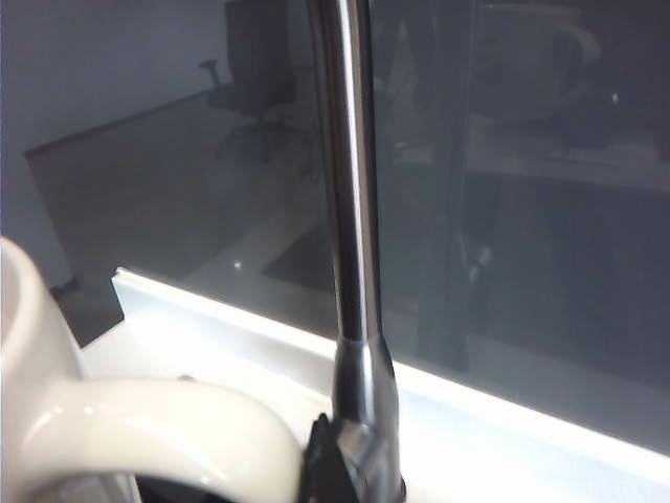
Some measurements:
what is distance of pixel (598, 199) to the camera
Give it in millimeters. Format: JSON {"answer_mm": 235}
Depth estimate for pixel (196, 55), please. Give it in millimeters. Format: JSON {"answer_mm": 328}
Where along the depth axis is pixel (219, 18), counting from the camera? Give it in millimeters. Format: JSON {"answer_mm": 303}
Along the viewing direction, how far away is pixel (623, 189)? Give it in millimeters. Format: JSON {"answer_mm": 227}
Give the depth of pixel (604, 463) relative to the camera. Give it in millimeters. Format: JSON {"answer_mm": 288}
